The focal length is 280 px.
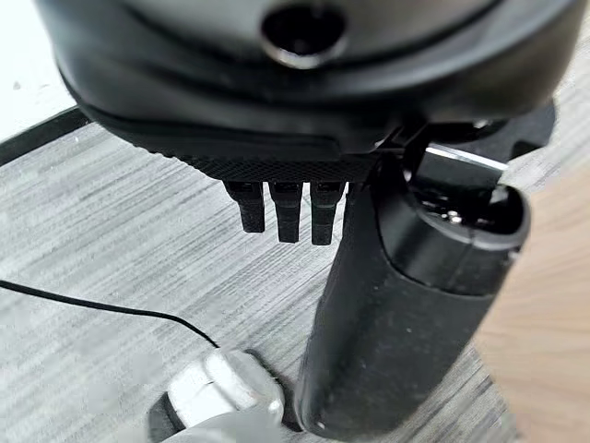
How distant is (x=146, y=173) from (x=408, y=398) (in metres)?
0.655

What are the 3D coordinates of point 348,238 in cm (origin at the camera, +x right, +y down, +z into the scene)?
(0.9, 0.1, 6.3)

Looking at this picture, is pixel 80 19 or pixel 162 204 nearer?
pixel 80 19

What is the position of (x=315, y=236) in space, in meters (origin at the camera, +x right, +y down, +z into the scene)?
(0.005, 0.003, 0.182)

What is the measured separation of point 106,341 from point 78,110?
0.477m

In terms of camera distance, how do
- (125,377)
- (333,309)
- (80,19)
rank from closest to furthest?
(80,19) < (333,309) < (125,377)

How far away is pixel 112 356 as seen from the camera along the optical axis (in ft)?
1.681

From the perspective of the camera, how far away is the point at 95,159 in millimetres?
581

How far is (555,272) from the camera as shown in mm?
309

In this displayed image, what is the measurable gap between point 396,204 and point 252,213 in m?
0.121

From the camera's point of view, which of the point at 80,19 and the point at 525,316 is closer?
the point at 80,19

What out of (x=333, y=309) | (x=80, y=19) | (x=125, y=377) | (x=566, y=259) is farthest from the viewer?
(x=125, y=377)

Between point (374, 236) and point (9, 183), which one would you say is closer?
point (374, 236)

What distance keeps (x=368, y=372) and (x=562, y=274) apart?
35.2cm

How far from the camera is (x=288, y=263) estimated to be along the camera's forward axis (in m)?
0.558

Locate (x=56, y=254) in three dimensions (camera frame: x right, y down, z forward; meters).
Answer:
(-0.493, 0.043, 0.546)

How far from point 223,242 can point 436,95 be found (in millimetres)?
556

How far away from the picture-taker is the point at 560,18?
36 mm

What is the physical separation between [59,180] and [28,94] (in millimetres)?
171

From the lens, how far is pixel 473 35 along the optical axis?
0.038 m

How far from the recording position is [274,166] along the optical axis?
92 millimetres

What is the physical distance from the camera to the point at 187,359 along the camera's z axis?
51.1cm

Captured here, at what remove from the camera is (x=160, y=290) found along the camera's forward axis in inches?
21.23
